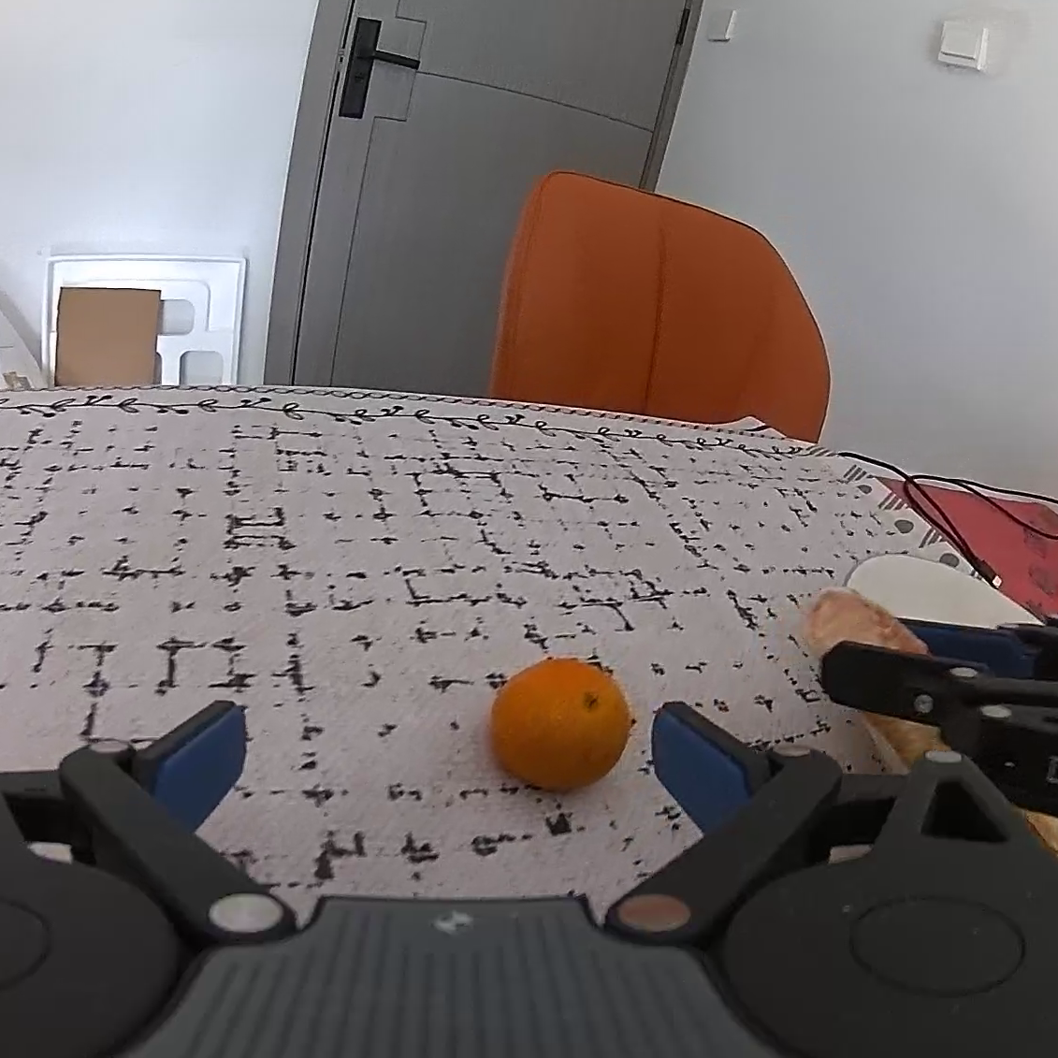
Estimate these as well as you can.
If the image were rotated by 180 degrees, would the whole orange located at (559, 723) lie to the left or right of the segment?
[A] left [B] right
[B] right
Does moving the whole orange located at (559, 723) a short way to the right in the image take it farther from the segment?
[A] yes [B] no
[B] no
